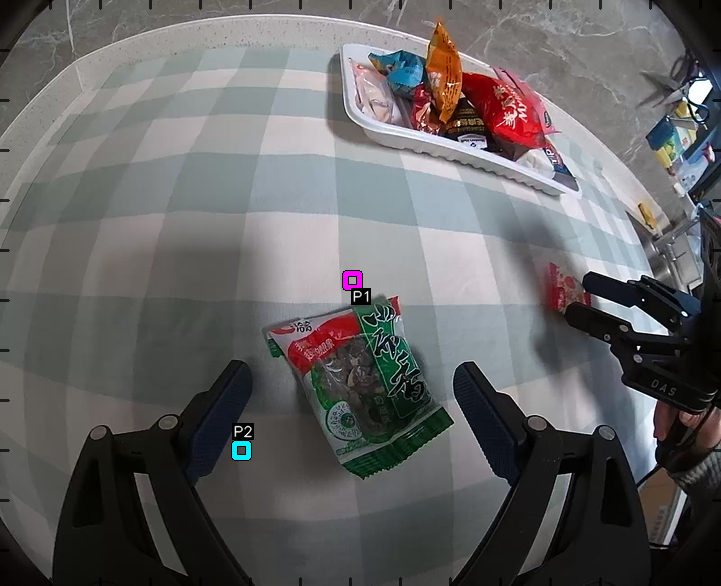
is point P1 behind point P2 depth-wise yes
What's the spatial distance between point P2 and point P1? 102 millimetres
